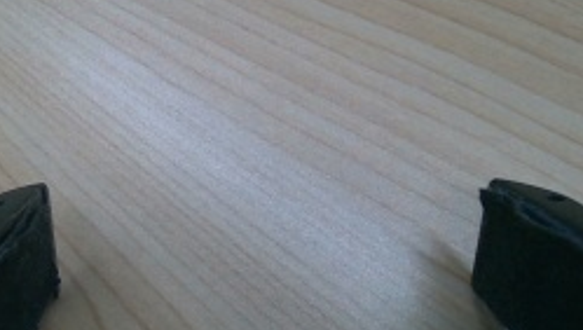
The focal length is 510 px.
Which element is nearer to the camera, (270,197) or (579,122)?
(270,197)

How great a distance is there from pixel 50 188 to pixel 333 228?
6.1 cm

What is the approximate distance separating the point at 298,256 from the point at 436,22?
0.077 metres

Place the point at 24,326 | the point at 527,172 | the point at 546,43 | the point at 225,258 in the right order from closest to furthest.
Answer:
1. the point at 24,326
2. the point at 225,258
3. the point at 527,172
4. the point at 546,43

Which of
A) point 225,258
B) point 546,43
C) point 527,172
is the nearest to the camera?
point 225,258

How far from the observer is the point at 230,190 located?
108 mm

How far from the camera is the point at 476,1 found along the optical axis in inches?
5.77

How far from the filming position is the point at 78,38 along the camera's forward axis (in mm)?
123

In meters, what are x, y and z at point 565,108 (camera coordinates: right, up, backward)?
(0.064, 0.013, -0.131)

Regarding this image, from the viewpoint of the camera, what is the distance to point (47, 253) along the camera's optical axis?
0.079 m

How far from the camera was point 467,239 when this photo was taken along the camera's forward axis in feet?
0.363

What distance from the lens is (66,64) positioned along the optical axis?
4.68 inches

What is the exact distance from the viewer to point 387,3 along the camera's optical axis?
142 mm

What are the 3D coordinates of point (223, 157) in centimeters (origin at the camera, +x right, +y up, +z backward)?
(-1.5, 0.2, -11.2)

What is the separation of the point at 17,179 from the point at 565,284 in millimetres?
101

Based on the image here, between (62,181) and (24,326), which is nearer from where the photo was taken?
(24,326)

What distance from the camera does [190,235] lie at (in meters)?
0.102

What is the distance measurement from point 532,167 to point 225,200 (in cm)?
6.9

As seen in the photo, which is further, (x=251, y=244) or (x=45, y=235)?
(x=251, y=244)

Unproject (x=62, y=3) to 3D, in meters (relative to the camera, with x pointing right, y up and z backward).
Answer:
(-0.061, 0.043, -0.128)

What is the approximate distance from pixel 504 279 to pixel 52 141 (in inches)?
3.65

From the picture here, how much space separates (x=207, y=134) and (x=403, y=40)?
0.058m

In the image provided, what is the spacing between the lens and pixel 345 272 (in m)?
0.103
